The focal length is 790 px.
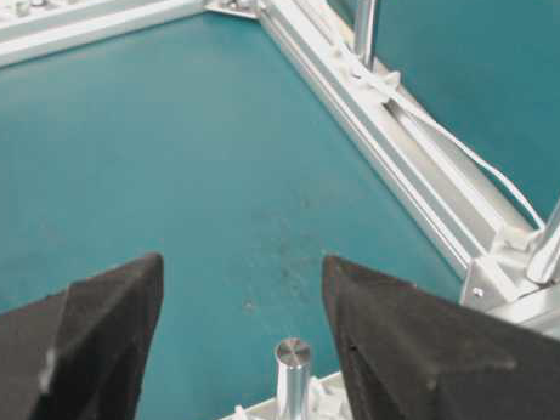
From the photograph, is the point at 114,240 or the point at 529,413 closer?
the point at 529,413

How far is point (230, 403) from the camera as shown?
331 millimetres

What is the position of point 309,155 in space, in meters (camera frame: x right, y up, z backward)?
(0.016, 0.030, -0.438)

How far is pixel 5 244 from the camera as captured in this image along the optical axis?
39.2 cm

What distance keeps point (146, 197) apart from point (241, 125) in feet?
0.248

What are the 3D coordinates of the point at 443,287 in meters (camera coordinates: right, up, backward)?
(0.077, -0.036, -0.375)

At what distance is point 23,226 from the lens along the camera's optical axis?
0.400 meters

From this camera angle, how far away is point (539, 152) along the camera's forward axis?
44.1cm

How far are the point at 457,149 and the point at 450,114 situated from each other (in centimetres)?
6.7

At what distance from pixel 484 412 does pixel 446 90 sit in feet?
1.375

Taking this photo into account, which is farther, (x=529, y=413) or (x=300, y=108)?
(x=300, y=108)

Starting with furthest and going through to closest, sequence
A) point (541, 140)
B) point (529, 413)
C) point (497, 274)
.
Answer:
1. point (541, 140)
2. point (497, 274)
3. point (529, 413)

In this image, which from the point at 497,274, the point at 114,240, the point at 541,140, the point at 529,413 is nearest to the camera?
the point at 529,413

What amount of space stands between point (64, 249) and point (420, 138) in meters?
0.189

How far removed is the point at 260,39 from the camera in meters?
0.514

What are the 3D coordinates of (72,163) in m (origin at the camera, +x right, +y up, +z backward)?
(-0.115, 0.026, -0.434)

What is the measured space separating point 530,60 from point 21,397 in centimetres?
47.4

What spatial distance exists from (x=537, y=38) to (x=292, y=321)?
0.272m

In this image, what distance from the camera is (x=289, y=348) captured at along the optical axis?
0.258 metres

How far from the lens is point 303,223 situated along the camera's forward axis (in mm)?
403

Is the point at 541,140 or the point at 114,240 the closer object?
the point at 114,240

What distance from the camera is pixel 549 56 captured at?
0.502 meters

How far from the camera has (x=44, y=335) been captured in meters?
0.091
